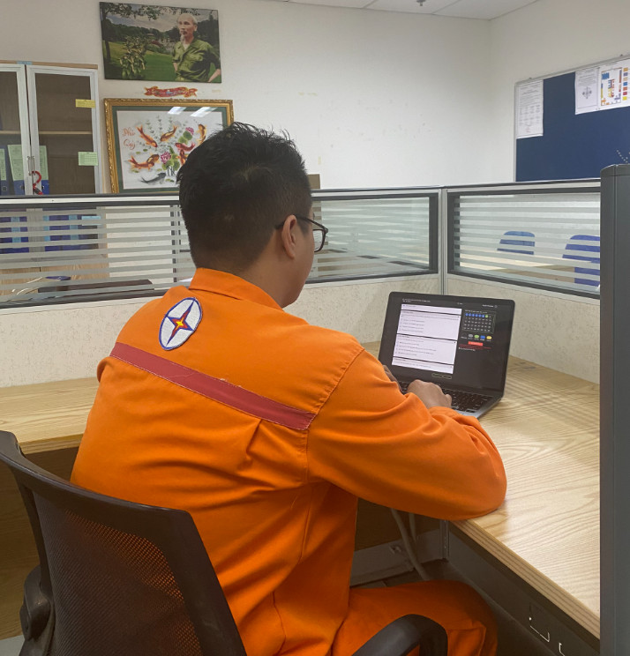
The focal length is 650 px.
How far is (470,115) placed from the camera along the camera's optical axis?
18.9 ft

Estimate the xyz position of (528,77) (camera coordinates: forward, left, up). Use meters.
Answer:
(5.41, -1.76, 2.08)

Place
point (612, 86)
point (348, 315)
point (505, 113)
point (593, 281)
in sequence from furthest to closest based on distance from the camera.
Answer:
1. point (505, 113)
2. point (612, 86)
3. point (348, 315)
4. point (593, 281)

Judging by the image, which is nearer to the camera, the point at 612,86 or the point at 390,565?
the point at 390,565

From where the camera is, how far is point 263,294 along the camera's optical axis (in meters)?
0.97

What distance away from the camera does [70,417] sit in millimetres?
1516

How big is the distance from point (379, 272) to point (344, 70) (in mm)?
3664

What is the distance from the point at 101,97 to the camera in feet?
15.2

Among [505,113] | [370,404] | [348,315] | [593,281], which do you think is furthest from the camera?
[505,113]

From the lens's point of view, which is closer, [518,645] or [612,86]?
[518,645]

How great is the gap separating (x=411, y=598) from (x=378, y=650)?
0.29 meters

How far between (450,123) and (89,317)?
4.62 m

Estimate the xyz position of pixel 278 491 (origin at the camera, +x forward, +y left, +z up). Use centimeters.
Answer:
(86, 5, -22)

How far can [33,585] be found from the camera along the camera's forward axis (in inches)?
40.4

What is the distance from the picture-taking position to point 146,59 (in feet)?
15.4

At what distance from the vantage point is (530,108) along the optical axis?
5.41 meters

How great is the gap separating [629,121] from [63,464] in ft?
14.3

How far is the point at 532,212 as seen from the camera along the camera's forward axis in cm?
182

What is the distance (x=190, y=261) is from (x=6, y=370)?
58cm

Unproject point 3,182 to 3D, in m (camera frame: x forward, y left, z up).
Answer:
(4.25, 2.03, 0.94)

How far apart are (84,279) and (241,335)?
3.56ft

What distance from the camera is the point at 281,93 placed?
5.09m

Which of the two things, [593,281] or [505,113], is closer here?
[593,281]
